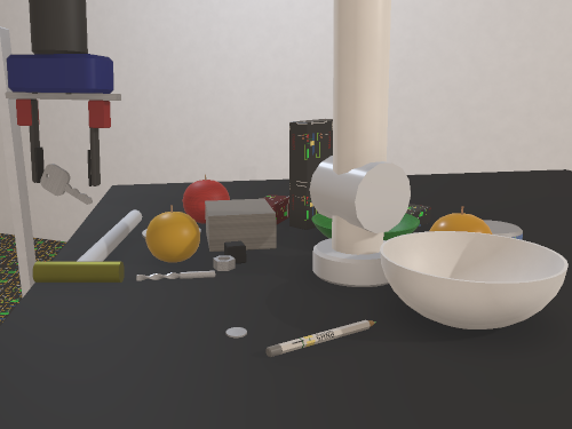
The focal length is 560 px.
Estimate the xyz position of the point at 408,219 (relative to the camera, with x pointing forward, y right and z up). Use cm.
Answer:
(89.5, 19.1, -0.7)

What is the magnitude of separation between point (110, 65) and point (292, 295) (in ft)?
1.064

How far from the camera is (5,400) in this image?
43.0 centimetres

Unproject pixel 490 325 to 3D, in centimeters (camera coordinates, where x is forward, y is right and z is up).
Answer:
(54.5, 19.1, -10.4)

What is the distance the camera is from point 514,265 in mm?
647

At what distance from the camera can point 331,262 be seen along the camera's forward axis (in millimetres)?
690

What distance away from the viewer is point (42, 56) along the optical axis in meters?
0.480

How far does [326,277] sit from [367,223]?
0.282 ft

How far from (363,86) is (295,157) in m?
0.300

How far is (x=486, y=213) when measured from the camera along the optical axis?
3.499ft

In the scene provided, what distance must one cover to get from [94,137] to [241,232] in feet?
1.171

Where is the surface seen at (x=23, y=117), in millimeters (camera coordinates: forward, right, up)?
(510, -246, 91)

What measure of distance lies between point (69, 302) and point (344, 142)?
1.222ft

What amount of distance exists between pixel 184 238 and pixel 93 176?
0.251 meters

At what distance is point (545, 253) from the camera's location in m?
0.614

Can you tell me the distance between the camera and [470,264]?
67.2cm

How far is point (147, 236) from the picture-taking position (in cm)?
75.8

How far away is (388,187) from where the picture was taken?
0.676 m
